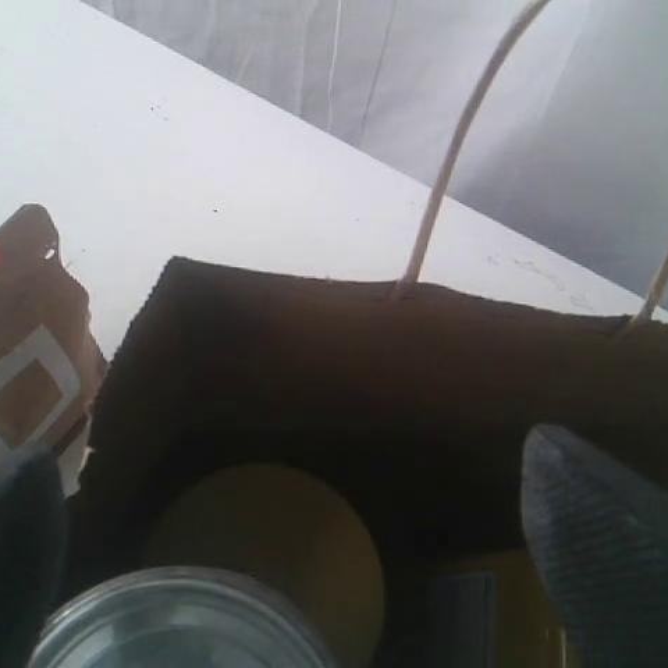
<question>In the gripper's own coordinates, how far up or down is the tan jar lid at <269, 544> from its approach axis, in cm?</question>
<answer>down: 10</answer>
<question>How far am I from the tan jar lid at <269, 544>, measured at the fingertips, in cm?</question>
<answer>15</answer>
